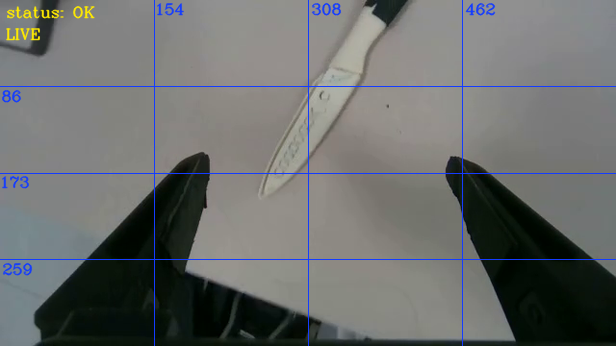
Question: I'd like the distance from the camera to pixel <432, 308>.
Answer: 0.233 m

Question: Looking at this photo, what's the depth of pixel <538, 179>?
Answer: 0.221 m

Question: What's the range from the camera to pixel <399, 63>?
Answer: 0.240 m

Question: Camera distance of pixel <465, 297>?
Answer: 0.229 m

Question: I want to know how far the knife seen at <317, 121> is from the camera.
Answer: 0.245 m

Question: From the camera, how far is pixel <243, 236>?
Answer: 0.259 m

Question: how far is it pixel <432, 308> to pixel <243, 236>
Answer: 0.156 m

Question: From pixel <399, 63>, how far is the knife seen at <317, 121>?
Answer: 0.076 m

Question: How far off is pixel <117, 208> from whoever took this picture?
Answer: 0.281 m

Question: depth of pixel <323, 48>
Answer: 0.251 m

